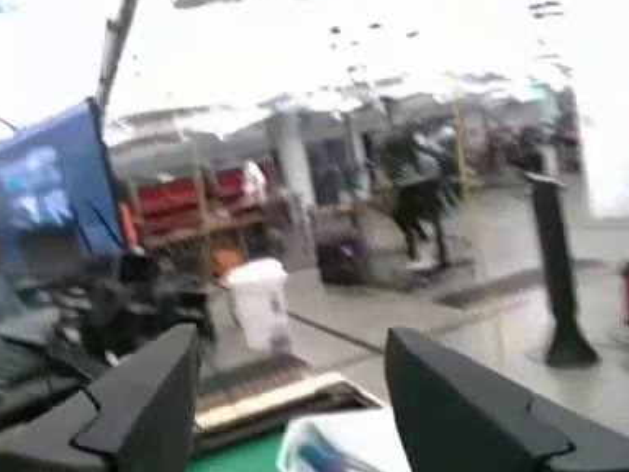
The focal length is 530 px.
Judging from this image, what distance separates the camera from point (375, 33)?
5.036m

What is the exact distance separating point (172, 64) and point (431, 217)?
263.3 centimetres

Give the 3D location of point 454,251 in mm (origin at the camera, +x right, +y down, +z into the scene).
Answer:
(1268, 149, 5136)

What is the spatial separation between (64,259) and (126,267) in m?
0.837

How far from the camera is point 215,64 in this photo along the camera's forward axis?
4.716m

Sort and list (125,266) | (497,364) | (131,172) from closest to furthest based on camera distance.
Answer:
(125,266)
(497,364)
(131,172)

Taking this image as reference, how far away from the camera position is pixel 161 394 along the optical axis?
70 millimetres

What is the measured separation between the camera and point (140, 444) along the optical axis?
59 mm

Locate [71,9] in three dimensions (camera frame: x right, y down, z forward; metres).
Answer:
(-1.856, -1.737, 3.888)

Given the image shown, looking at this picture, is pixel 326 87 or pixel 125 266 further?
pixel 326 87

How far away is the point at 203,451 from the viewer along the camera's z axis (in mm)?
792

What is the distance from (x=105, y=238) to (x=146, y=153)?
3521 mm

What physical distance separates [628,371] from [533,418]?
3.068m

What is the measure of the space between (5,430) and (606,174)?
5.335 meters

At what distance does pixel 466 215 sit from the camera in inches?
203.64

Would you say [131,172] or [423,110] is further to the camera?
[423,110]

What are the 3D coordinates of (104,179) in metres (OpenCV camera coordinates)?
(-0.520, -0.141, 1.260)

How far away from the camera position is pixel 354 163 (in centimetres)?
515.0

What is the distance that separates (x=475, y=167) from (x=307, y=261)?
179.0cm

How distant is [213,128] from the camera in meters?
4.758

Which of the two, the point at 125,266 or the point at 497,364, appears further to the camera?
the point at 497,364

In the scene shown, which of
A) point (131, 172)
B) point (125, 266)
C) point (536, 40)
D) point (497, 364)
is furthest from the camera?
point (536, 40)

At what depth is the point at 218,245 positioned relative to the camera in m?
4.815
